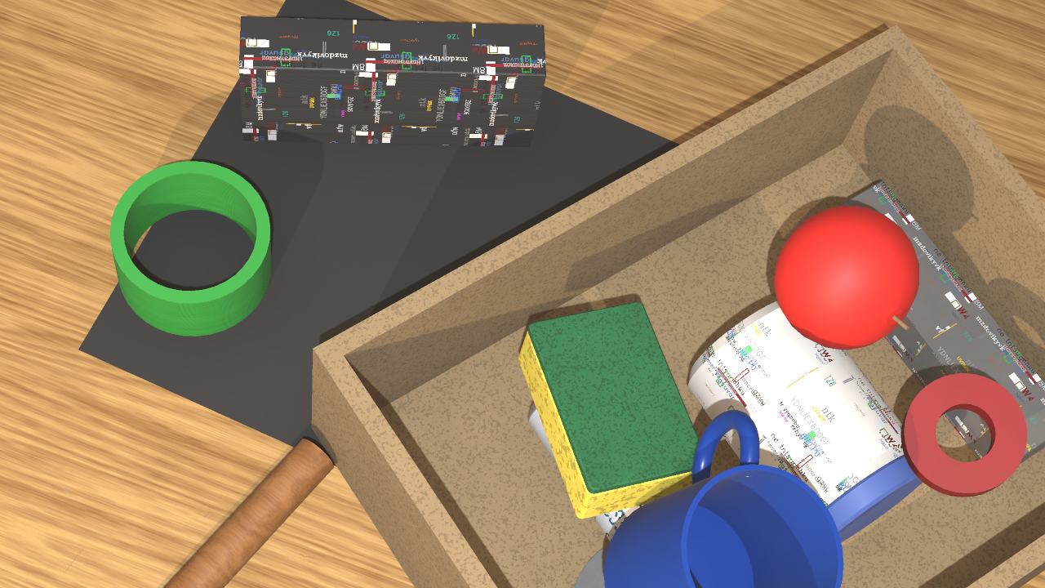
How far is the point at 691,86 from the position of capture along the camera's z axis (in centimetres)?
123.5

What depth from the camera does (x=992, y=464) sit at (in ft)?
3.380

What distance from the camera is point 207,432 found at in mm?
1104

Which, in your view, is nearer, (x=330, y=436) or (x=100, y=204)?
(x=330, y=436)

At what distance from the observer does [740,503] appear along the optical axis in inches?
39.43

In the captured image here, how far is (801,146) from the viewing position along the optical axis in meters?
1.176

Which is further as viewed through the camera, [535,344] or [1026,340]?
[1026,340]

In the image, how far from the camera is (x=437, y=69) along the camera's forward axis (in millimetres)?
1117

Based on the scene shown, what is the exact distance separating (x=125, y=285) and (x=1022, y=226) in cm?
51.8

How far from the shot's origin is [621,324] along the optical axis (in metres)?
1.056

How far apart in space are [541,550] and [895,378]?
24.5 cm

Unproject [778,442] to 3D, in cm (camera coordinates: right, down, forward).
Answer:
(14.2, 8.2, 105.9)

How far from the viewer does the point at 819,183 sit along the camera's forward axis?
3.976 ft

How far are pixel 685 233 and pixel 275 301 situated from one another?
25.6 centimetres

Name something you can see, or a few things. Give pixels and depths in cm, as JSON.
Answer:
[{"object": "box", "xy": [390, 82], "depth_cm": 112.4}]

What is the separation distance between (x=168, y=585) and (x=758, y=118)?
16.59 inches

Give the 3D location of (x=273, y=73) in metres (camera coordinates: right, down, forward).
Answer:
(-0.145, -0.128, 1.112)
